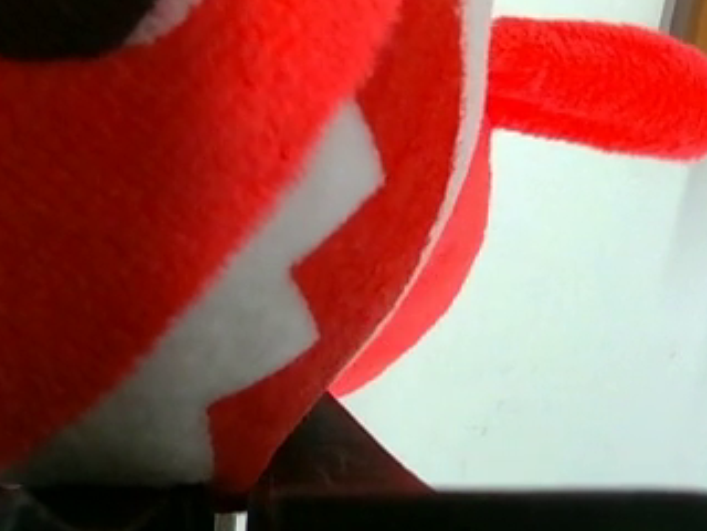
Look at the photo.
- Does the spot at pixel [343, 432] lie beyond 0.2 m of the camera?
= Nope.
- For this image, determine the depth of the spot at pixel [191, 56]. Give it in m.
= 0.051
- If I drew a straight line from the spot at pixel [107, 222] to the spot at pixel [493, 459], how long would it be, in m?
= 0.485
- Which object, the spot at pixel [493, 459] or the spot at pixel [599, 65], has more distance to the camera?
= spot at pixel [493, 459]
- Estimate depth: the spot at pixel [107, 222]. Give it in m.
= 0.055
- Quick sanity check: the spot at pixel [401, 237] more than 0.03 m out from the camera?
= Yep.
- From where this photo was taken, how far away is the spot at pixel [641, 394], in m?
= 0.567
- how far is it the spot at pixel [641, 394] to the spot at pixel [599, 65]
Give it in m.
= 0.493
